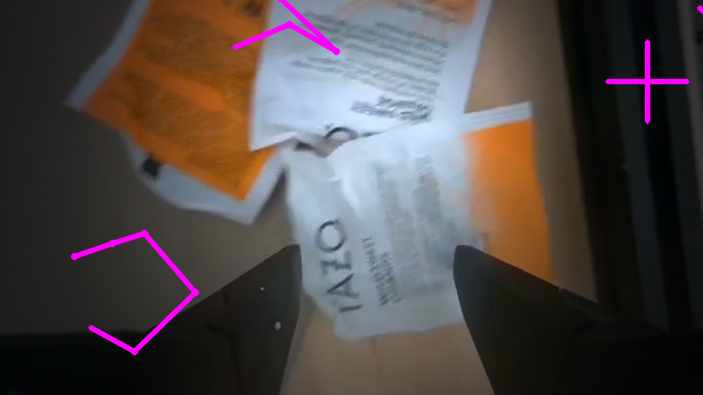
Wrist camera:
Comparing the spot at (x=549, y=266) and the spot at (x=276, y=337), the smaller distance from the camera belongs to the spot at (x=276, y=337).
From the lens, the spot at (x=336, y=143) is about 11 cm away.
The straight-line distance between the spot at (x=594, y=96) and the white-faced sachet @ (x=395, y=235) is 7 cm.
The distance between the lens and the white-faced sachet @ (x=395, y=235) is 11 cm.
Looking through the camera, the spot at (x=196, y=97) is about 11 cm away.
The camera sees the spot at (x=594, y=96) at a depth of 11 cm.
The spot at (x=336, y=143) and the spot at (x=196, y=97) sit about 4 cm from each other.
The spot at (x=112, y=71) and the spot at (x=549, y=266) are 15 cm apart.
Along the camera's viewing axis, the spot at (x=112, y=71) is 11 cm out.
